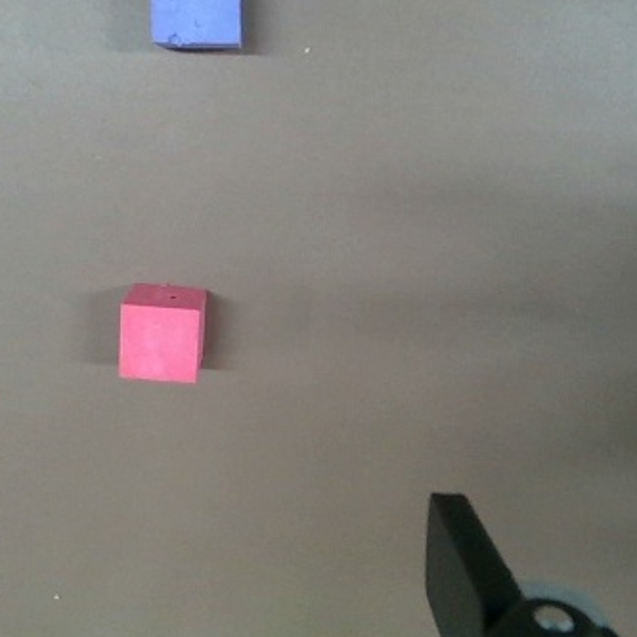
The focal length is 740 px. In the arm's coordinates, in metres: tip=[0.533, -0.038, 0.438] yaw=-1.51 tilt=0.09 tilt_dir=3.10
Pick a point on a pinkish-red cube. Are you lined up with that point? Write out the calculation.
Pinkish-red cube: at (163, 314)
Spot straight below the gripper: (249, 235)
Gap right in the picture ~ -0.064 m
Gap up in the picture ~ -0.051 m
Picture right, in the arm's axes = (cos(yaw), sin(yaw)) = (cos(-1.51), sin(-1.51)) = (0.061, -0.998)
Picture up, in the arm's axes = (-sin(yaw), cos(yaw)) = (0.998, 0.061)
Move = gap right * picture right + gap up * picture up = -0.064 * (0.061, -0.998) + (-0.051) * (0.998, 0.061) = (-0.055, 0.061) m
New position = tip + move = (0.533, -0.038) + (-0.055, 0.061) = (0.478, 0.023) m
Distance to move = sqrt((-0.055)**2 + 0.061**2) = 0.082 m
Lined up (within 0.02 m)? 0.082 >= 0.02, so no
